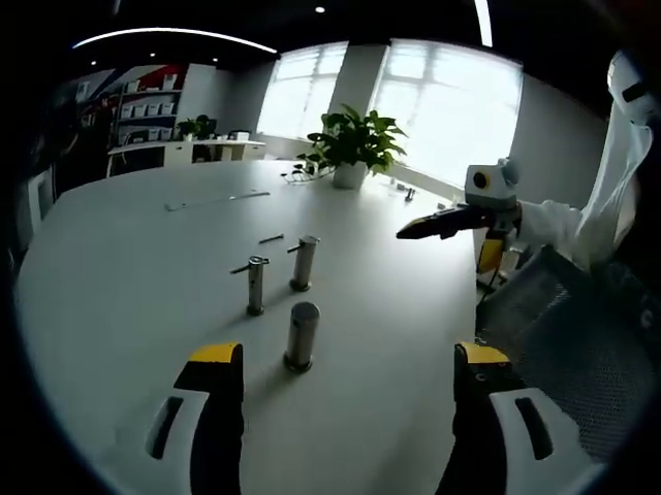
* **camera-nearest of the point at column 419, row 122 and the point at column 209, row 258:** The point at column 209, row 258
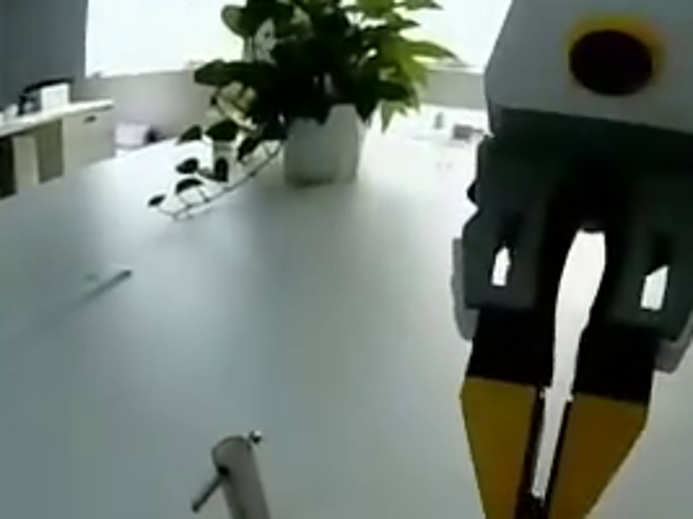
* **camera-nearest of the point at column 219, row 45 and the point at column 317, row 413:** The point at column 317, row 413
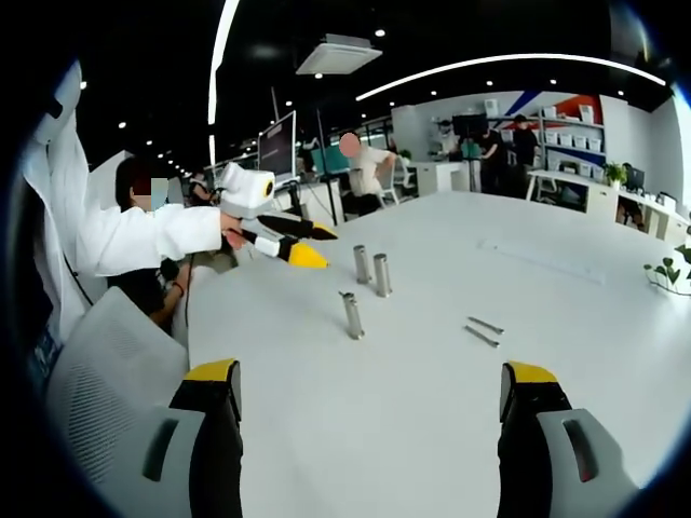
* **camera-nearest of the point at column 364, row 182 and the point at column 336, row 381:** The point at column 336, row 381
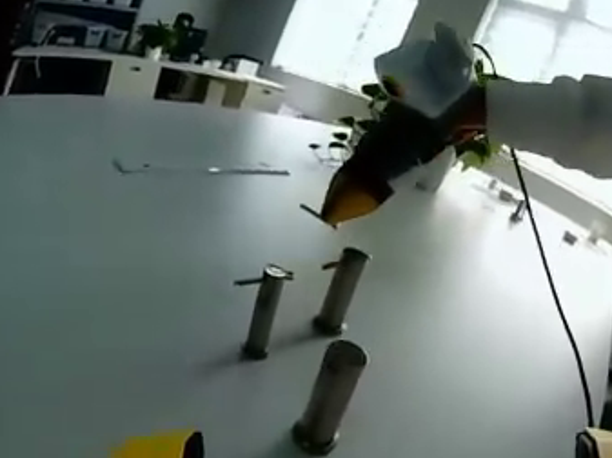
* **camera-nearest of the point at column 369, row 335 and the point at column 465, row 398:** The point at column 465, row 398
